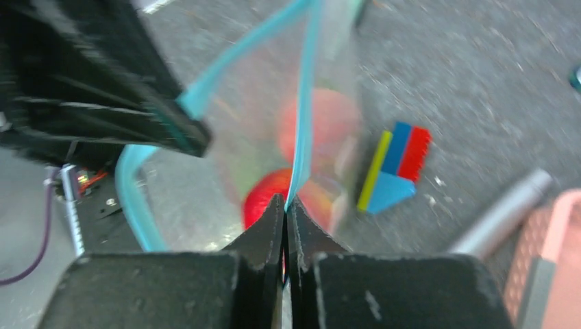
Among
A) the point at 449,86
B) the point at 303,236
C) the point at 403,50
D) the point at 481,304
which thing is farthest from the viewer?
the point at 403,50

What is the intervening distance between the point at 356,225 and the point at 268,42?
11.89 inches

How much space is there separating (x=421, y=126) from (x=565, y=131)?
0.15 meters

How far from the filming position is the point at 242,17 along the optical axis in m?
0.48

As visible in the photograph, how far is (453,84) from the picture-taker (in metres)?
0.38

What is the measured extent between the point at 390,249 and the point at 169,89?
0.30 m

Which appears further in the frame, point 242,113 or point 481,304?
point 242,113

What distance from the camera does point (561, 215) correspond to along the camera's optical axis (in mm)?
240

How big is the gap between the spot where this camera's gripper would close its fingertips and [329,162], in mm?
232

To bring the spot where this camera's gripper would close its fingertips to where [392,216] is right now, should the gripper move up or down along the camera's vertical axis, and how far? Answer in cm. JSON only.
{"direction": "down", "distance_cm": 4.4}

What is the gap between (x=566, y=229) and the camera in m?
0.30

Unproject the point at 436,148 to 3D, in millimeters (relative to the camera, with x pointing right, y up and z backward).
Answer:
(179, 21, -358)

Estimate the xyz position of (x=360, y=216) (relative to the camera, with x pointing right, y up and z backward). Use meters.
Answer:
(0.085, -0.061, -0.356)

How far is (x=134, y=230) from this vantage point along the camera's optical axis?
407 millimetres

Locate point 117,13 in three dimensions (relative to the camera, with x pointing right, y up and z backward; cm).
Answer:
(-6.6, 5.8, -11.3)

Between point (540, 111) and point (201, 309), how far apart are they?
1.455 ft

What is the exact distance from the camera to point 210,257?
34 mm

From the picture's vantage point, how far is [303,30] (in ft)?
1.46

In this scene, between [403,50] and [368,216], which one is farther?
[403,50]

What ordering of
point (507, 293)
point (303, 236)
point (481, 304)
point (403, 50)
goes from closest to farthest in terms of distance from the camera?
point (481, 304) < point (303, 236) < point (507, 293) < point (403, 50)

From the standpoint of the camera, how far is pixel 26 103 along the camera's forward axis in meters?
0.12

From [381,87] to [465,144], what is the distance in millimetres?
126

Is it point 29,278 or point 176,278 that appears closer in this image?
point 176,278

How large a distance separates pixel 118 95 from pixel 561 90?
45.4 centimetres

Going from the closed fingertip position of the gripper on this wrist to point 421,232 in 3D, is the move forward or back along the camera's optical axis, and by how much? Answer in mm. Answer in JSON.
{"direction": "forward", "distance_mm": 186}

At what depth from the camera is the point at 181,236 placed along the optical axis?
1.309 ft

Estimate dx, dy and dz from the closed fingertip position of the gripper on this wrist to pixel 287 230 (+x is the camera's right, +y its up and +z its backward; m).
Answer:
(0.001, -0.005, 0.050)
